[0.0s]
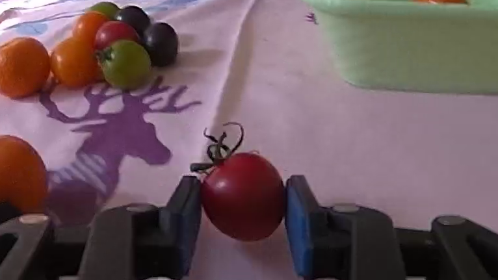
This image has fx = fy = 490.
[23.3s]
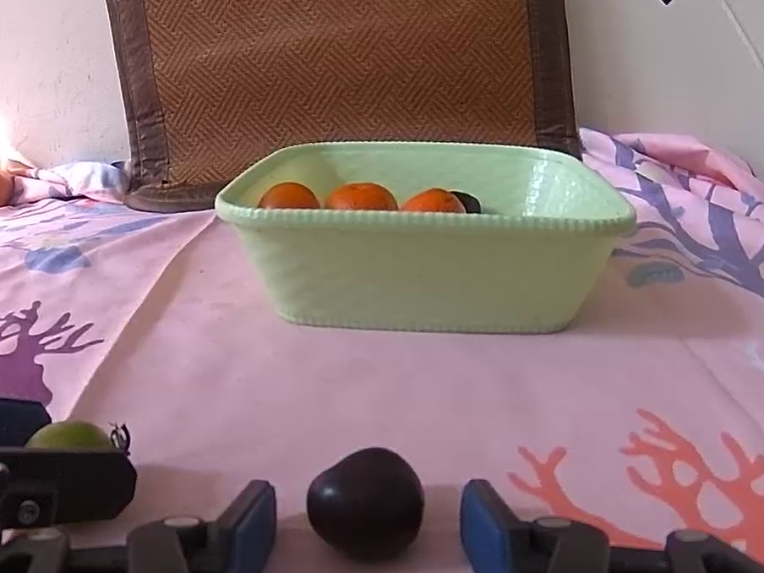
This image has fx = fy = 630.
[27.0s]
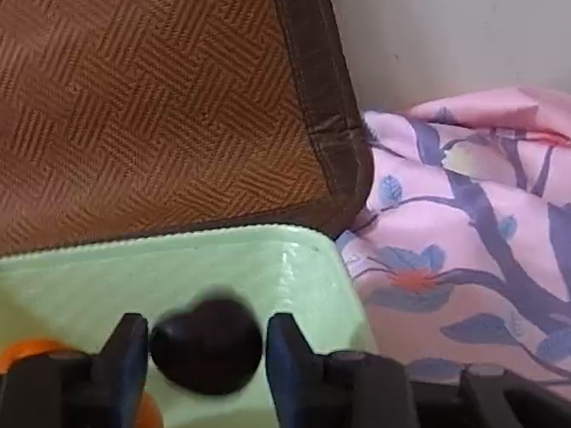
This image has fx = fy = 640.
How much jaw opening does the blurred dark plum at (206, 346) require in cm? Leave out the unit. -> 2.4
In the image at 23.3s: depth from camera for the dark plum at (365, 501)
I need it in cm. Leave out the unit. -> 13.7
